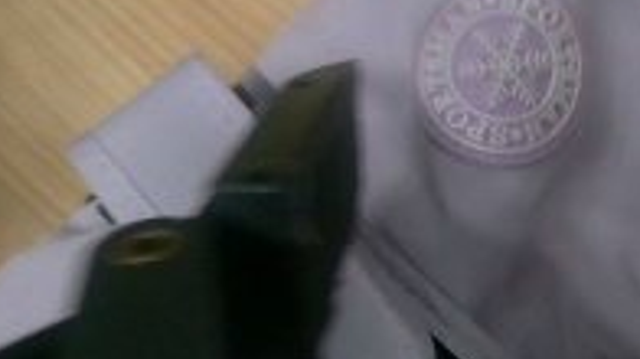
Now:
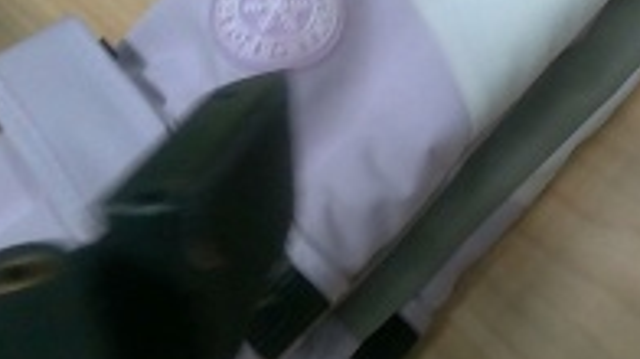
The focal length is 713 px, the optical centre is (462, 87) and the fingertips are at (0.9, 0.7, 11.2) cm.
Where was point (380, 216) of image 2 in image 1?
out of view
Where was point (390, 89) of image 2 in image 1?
out of view
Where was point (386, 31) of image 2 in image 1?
out of view
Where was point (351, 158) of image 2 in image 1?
[614, 279]
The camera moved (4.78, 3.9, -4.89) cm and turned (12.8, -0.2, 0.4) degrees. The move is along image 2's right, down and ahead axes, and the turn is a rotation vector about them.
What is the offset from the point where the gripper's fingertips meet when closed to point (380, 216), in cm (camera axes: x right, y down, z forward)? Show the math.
Match in image 1: out of view, so can't triangulate
Depth by eye ≈ 14.5 cm
Right of the camera = (x − centre x) × depth / focal length = (380 − 462) × 14.5 / 713 = -1.7 cm
Down from the camera = (y − centre y) × depth / focal length = (216 − 87) × 14.5 / 713 = 2.6 cm
From the fingertips = (right, down, depth) − fingertips = (-1.7, 2.6, 14.5) − (0.9, 0.7, 11.2) = (-2.6, 1.9, 3.3) cm
Would closing now pinch that exact spot? no
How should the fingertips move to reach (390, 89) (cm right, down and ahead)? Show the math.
Match in image 1: out of view, so can't triangulate
Depth by eye ≈ 15.6 cm
Right of the camera = (x − centre x) × depth / focal length = (390 − 462) × 15.6 / 713 = -1.6 cm
Down from the camera = (y − centre y) × depth / focal length = (89 − 87) × 15.6 / 713 = 0.0 cm
From the fingertips = (right, down, depth) − fingertips = (-1.6, 0.0, 15.6) − (0.9, 0.7, 11.2) = (-2.5, -0.7, 4.4) cm
Would closing now pinch that exact spot? no
